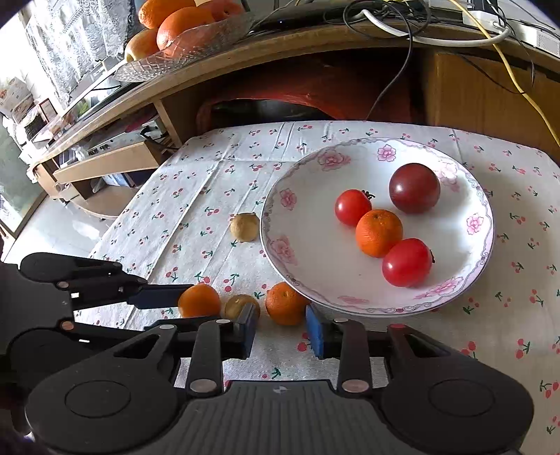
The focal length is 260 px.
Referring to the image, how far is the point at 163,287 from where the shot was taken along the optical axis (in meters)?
0.177

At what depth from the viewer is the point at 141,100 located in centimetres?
30.7

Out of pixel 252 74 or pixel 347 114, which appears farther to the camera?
pixel 252 74

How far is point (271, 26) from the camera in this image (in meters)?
0.299

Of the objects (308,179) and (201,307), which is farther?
(308,179)

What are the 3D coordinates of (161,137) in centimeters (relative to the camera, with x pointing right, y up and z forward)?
(-21.9, 19.9, 40.8)

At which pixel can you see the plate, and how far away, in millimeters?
(280, 242), 194 millimeters

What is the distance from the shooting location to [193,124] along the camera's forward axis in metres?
0.408

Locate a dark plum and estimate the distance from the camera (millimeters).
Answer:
[414,187], 174 millimeters

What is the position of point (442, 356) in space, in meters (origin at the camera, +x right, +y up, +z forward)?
(0.050, -0.034, 0.064)

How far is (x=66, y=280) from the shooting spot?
0.129 m

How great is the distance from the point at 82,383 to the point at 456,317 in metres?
0.196

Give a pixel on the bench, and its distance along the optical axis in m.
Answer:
(196, 196), 0.301 m

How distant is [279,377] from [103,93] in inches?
46.54

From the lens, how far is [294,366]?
0.158m

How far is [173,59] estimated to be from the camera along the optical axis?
0.833 feet

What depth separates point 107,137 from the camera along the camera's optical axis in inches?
18.67

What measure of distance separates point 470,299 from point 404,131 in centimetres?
20.9

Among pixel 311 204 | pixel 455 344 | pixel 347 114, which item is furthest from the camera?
pixel 347 114

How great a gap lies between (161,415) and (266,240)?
0.151m
